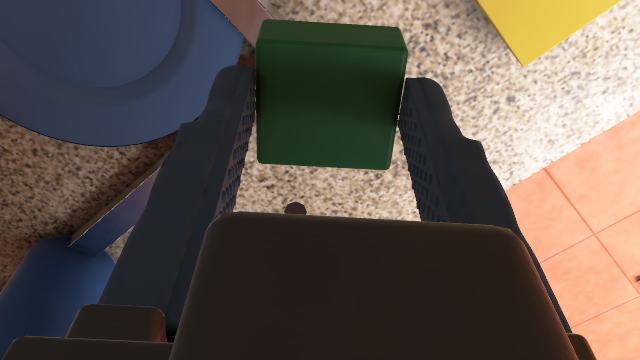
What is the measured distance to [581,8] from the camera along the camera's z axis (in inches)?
15.41

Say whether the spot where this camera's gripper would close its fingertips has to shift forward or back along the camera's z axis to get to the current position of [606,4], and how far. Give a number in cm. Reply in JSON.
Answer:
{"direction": "forward", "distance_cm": 22.3}

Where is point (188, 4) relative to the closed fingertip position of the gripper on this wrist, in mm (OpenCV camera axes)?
(-109, -116, 259)

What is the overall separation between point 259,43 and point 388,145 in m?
0.053

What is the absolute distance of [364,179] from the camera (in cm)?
53.5

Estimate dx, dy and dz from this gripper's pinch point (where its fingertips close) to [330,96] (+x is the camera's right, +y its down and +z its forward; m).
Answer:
(0.001, 0.000, -0.002)

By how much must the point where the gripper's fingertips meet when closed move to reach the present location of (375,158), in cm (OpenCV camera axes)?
(1.6, 1.9, 1.1)

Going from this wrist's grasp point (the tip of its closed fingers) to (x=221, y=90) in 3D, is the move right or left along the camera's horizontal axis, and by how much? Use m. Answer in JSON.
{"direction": "left", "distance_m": 0.030}

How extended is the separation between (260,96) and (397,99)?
0.141 feet

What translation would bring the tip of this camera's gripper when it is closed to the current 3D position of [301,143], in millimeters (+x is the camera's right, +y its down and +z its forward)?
(-9, 14, 8)

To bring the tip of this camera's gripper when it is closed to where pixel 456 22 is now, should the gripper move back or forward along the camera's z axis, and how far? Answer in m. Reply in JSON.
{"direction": "forward", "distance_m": 0.277}

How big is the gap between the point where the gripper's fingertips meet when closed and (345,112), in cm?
0.7

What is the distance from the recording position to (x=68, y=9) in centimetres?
43.4

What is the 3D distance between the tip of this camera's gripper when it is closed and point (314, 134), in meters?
0.014

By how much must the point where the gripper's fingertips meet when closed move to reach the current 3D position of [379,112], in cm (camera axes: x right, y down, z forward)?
(1.6, 0.5, 0.1)

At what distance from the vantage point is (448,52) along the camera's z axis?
458mm

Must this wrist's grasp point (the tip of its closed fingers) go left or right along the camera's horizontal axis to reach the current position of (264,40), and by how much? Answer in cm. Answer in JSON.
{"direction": "left", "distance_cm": 1.9}

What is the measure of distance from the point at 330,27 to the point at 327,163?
0.146ft

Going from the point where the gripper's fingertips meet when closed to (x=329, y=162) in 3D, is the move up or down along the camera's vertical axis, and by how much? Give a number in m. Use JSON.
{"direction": "down", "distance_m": 0.021}

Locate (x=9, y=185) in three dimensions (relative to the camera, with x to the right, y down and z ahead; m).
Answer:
(-0.320, 0.006, 0.542)
